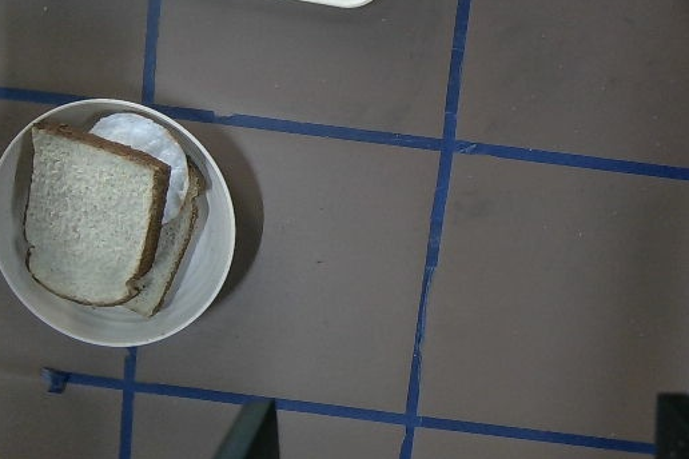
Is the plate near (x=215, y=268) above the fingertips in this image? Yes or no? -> Yes.
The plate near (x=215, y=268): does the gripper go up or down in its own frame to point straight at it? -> It's down.
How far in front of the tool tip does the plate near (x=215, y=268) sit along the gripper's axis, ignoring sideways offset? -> It's 0.335 m.
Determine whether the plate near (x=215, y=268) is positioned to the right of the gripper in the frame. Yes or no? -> no
